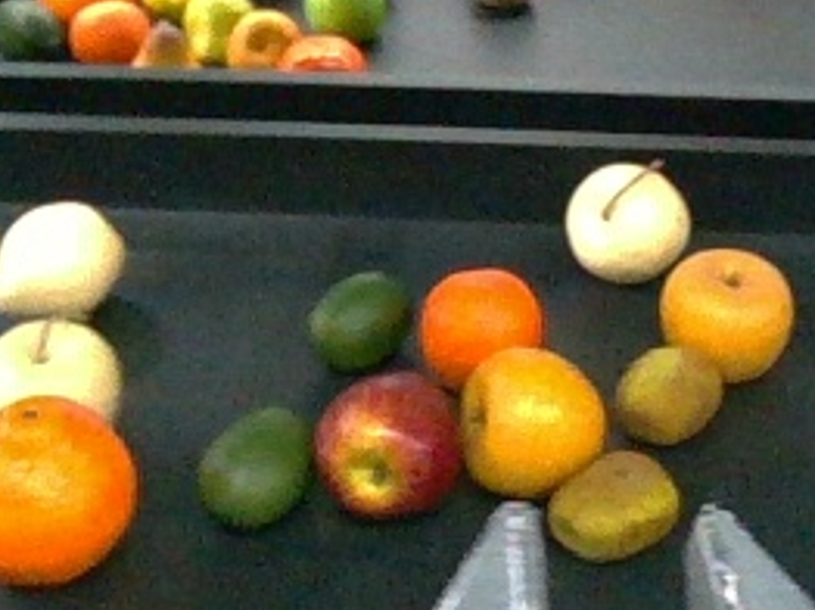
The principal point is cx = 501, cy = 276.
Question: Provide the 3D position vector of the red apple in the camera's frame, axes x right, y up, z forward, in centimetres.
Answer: [-6.2, -9.1, 66.1]

